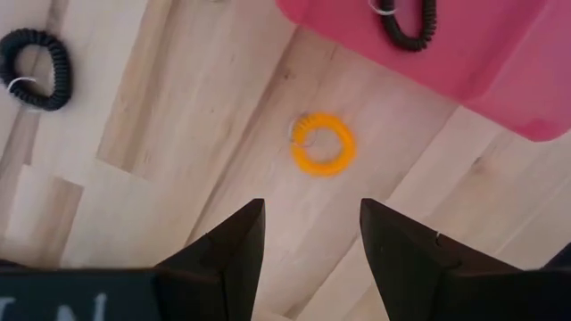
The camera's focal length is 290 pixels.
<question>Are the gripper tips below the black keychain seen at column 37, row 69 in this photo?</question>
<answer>yes</answer>
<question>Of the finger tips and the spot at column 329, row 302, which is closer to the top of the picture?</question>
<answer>the finger tips</answer>
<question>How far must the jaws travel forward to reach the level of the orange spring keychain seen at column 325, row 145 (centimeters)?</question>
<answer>12.6 centimeters</answer>
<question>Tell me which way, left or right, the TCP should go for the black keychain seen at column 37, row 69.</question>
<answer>left</answer>
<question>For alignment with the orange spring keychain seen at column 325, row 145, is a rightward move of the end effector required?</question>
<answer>yes</answer>
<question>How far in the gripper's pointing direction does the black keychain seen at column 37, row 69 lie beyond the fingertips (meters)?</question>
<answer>0.112 meters</answer>
